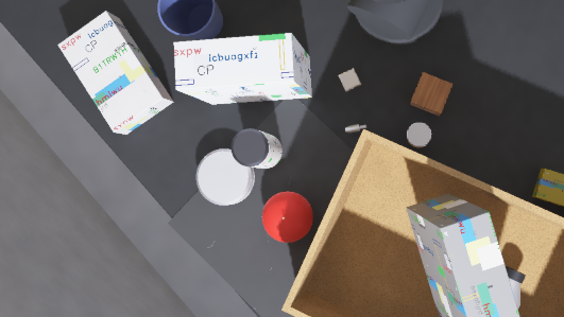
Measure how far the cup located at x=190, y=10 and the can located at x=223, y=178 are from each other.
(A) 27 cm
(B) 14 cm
(A) 27 cm
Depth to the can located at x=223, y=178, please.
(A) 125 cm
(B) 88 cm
(A) 125 cm
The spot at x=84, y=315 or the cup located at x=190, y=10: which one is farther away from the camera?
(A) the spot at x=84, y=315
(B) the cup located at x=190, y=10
(A) the spot at x=84, y=315
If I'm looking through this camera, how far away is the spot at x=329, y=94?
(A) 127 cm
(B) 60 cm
(A) 127 cm
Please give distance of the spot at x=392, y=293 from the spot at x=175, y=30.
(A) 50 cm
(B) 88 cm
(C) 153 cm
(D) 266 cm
(A) 50 cm
